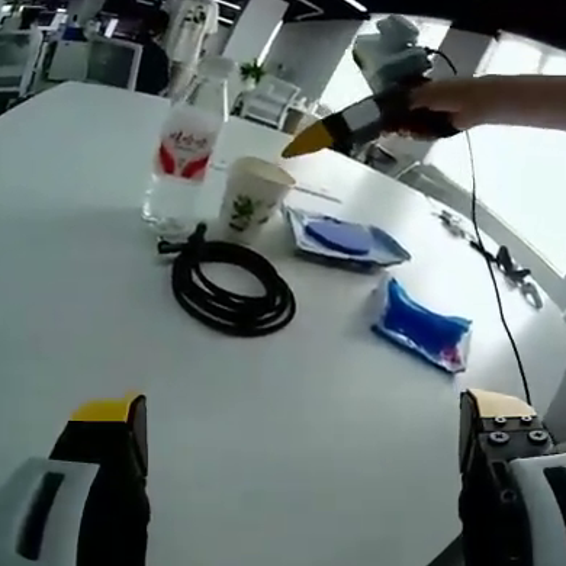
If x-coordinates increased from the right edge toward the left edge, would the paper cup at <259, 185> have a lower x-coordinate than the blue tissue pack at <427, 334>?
no
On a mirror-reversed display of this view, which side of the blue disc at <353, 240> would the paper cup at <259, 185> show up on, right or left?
right
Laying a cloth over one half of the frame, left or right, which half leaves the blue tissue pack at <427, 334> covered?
right
